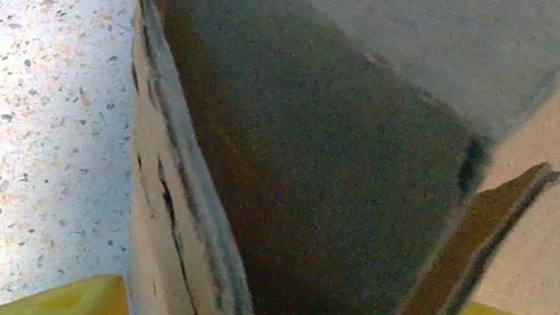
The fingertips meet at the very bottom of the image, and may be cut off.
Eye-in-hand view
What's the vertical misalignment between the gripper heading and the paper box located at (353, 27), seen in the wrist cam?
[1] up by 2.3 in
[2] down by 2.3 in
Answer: 1
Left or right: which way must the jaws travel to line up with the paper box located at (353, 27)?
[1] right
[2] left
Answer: 1
